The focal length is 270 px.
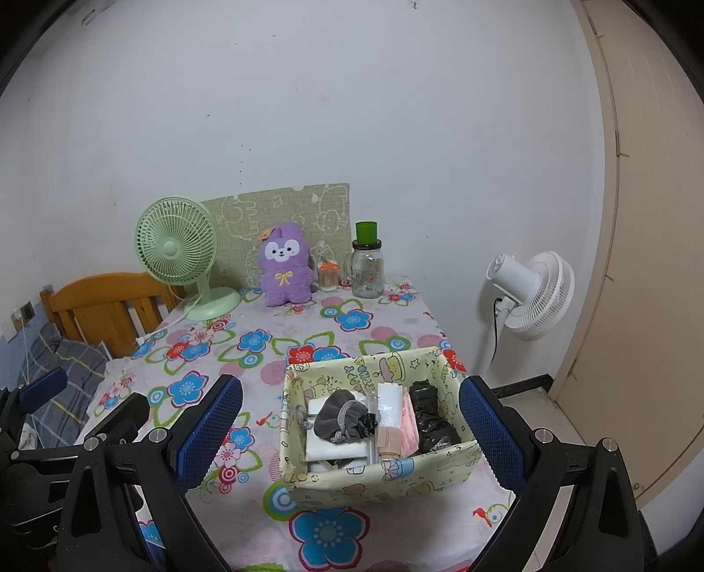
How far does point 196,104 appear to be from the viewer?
20.72 inches

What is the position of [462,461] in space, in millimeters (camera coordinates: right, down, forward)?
(108, 153, 211)

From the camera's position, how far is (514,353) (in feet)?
3.361

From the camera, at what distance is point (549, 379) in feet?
3.692

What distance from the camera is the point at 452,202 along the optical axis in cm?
72.5

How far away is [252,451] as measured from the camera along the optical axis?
30.4 cm

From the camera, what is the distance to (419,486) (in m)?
0.223

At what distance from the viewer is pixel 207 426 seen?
7.4cm

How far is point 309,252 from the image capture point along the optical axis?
2.525 feet

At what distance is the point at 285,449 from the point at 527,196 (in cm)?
95.4

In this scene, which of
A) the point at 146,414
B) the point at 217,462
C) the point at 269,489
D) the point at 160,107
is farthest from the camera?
the point at 160,107

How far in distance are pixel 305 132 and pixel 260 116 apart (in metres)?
0.136

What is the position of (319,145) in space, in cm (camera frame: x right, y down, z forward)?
(-8.1, -41.4, 63.5)

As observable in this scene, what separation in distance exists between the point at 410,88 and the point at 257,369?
79.2 centimetres

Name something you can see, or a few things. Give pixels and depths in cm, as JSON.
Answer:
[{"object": "grey pouch", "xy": [341, 418], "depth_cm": 24.6}, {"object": "pale yellow patterned box", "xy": [379, 473], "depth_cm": 19.1}, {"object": "white floor fan", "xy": [535, 295], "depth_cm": 64.8}]

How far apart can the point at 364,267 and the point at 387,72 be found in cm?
55.9

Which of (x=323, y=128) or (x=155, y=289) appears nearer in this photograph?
(x=323, y=128)

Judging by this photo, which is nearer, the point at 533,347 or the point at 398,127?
the point at 398,127
